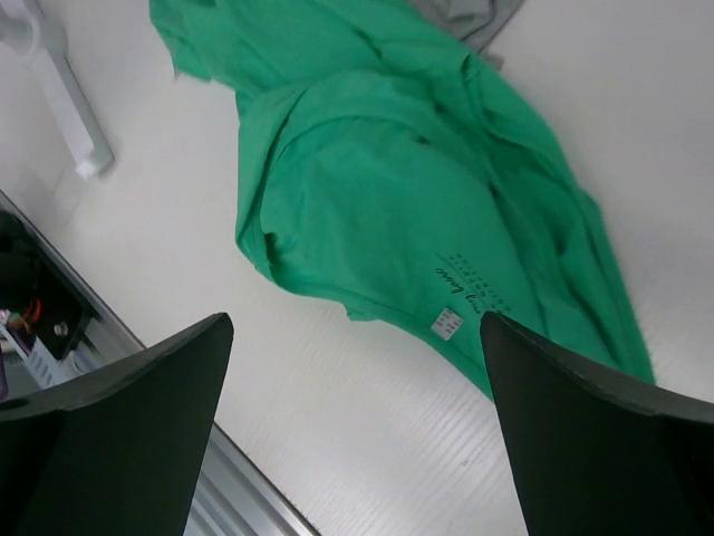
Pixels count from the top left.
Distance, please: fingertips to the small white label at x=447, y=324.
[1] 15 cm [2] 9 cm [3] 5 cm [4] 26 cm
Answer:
1
